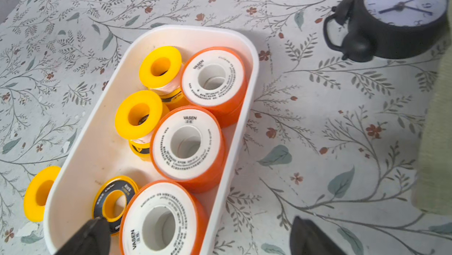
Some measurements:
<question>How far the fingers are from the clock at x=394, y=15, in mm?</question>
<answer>about 295 millimetres</answer>
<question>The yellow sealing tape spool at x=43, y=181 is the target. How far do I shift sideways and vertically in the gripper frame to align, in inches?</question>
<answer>left by 7.5 inches; down by 5.1 inches</answer>
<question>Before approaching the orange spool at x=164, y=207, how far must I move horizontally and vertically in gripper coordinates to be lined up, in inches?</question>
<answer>left by 1.2 inches; down by 3.5 inches</answer>
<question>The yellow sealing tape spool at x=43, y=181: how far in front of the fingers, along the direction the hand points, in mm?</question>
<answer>about 156 millimetres</answer>
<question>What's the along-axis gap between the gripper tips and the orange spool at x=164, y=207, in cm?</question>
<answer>about 8.7 centimetres</answer>
